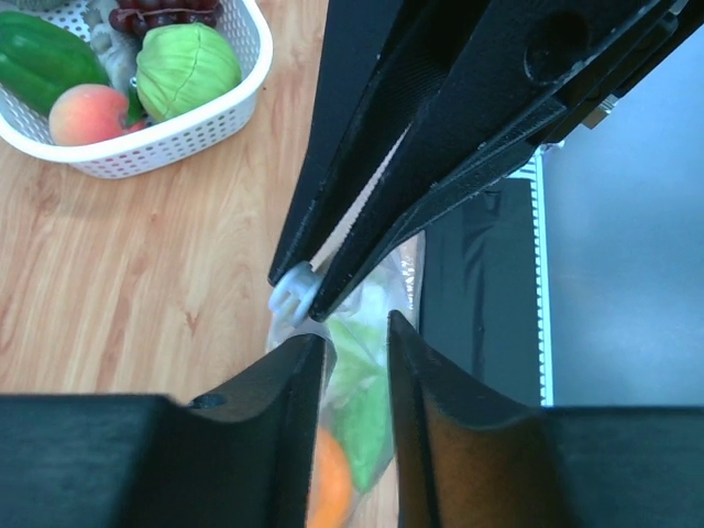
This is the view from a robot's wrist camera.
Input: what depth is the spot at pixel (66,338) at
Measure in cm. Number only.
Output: 37.5
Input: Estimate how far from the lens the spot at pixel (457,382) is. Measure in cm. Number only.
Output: 8.8
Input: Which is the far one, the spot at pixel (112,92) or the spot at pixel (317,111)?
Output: spot at pixel (112,92)
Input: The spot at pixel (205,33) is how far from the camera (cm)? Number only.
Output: 36.8
